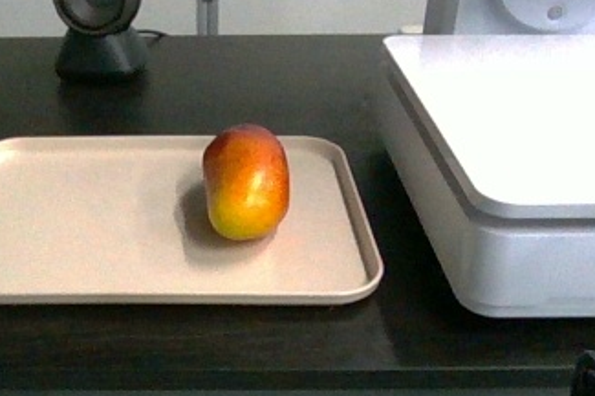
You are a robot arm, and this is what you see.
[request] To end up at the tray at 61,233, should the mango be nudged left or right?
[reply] Left
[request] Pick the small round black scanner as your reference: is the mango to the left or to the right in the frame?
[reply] Right
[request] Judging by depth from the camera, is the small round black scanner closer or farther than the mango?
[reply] Farther
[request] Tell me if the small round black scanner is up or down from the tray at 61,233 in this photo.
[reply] Up
